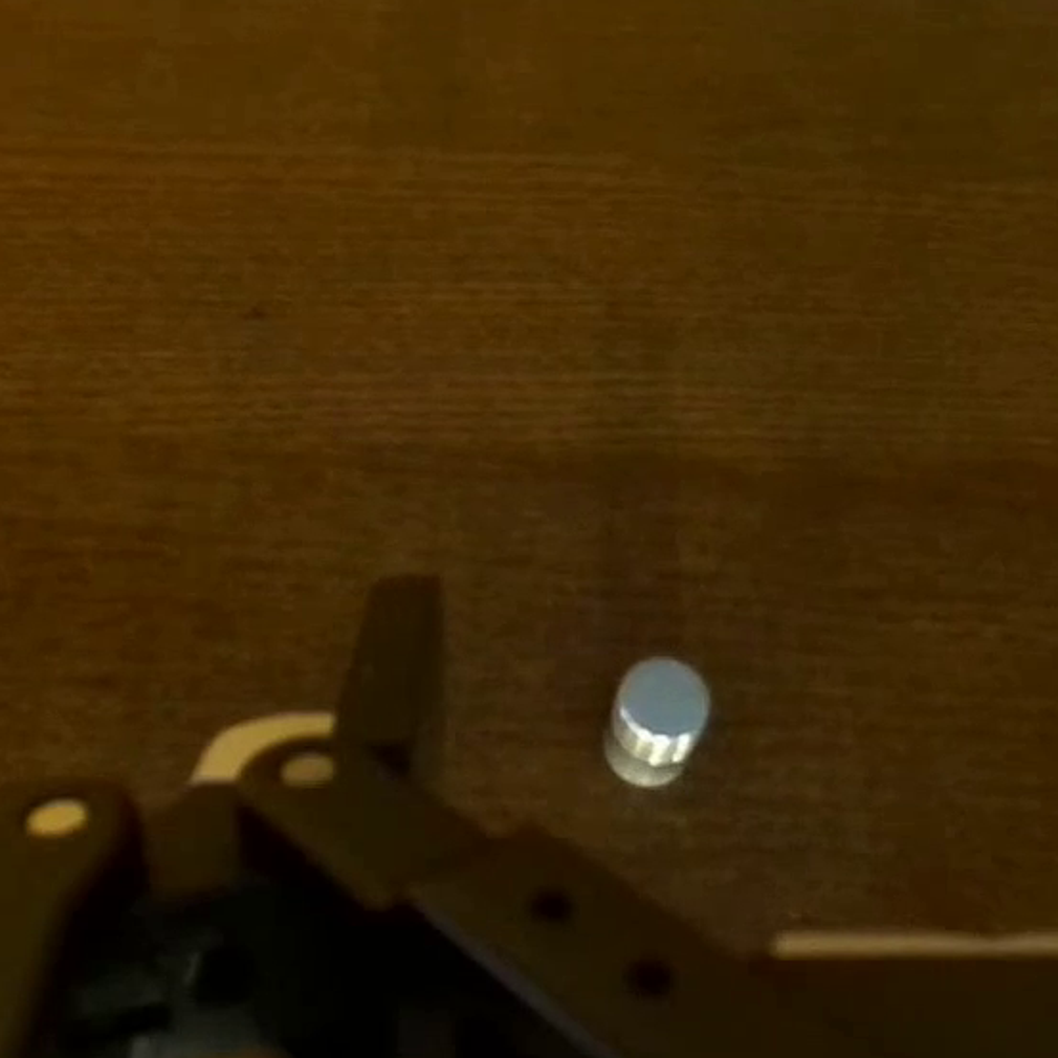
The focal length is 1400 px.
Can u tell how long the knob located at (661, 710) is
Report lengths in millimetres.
It's 19 millimetres long.
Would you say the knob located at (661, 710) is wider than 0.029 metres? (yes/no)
No
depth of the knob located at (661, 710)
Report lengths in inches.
I'd estimate 7.2 inches.
